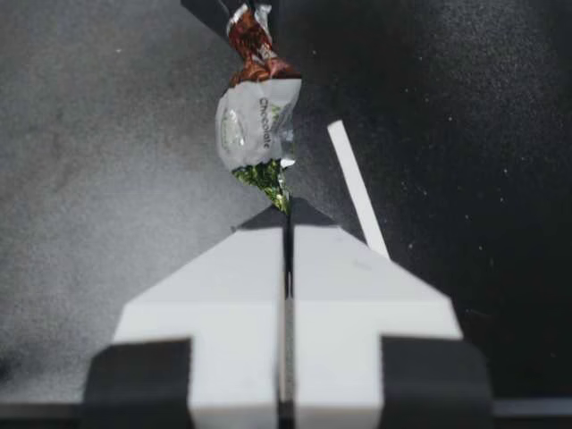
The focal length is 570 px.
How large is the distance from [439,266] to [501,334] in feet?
0.15

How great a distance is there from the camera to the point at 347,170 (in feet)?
1.09

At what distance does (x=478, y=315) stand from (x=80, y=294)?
0.818ft

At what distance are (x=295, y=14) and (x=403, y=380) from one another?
32.6 cm

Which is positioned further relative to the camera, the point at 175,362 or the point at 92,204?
the point at 92,204

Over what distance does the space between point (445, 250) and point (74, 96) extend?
27.0cm

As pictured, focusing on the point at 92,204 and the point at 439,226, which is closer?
the point at 439,226

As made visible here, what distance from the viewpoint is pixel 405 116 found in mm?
324

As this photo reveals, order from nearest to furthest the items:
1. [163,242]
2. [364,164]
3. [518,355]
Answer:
[518,355], [364,164], [163,242]

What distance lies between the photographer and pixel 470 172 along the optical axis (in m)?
0.31

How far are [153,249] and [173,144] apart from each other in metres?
0.07

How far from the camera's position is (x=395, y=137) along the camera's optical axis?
1.065 feet

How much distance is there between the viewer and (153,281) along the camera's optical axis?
36.3 cm

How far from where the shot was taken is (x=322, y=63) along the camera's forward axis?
344 millimetres

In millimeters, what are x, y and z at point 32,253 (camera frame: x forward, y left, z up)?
(392, 173, -21)

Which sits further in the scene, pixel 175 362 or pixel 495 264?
pixel 495 264

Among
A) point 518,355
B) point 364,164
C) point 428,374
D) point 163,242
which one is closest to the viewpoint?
point 428,374

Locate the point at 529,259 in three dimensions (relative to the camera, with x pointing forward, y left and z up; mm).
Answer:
(296, -128, -19)

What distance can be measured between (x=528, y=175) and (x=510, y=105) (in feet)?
0.13

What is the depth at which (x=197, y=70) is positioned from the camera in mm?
370

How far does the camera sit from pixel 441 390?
61 millimetres

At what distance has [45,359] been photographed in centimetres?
38.0

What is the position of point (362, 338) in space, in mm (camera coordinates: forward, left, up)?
(66, -9, -13)
